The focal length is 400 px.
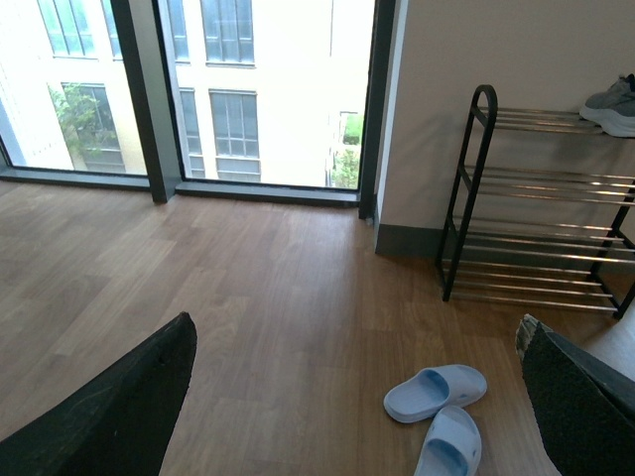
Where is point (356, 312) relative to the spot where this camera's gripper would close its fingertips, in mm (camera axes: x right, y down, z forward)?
(85, 144, 844)

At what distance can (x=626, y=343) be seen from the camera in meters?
0.865

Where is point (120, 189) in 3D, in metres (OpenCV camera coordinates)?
(-0.798, -0.218, 1.599)

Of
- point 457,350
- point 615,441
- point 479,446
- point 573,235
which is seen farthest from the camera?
point 573,235

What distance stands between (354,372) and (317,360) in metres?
0.081

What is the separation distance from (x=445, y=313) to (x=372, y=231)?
433 mm

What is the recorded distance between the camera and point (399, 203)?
1086 mm

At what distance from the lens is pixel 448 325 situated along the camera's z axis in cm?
90.8

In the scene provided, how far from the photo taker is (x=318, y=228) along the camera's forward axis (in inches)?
51.95

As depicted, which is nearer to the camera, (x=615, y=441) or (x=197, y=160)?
(x=615, y=441)

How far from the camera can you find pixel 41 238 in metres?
1.241

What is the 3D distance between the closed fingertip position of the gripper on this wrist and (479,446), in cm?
67.7

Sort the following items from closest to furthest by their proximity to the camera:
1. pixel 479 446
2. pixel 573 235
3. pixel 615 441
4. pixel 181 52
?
pixel 615 441 → pixel 479 446 → pixel 573 235 → pixel 181 52

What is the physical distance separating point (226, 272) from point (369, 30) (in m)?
0.958

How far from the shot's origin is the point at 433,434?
650 mm

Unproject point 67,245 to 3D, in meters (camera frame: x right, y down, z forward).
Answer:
(-0.765, 0.005, 1.206)

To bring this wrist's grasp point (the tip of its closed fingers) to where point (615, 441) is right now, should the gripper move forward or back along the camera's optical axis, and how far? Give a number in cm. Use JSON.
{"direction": "back", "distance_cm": 3.1}

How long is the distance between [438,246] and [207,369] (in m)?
0.708

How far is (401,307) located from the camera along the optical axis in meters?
0.961

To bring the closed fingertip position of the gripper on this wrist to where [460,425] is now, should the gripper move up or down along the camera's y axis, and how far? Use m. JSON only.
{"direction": "down", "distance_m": 0.285}

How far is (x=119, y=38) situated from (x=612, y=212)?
152.8 cm

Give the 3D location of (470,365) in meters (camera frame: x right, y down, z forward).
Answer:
(0.314, 0.249, 0.806)

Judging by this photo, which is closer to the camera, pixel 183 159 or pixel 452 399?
pixel 452 399

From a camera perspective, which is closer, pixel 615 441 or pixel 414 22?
pixel 615 441

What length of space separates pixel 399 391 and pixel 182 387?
2.349ft

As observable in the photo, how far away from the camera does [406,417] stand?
0.701 meters

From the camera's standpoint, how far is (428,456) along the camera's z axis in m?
0.631
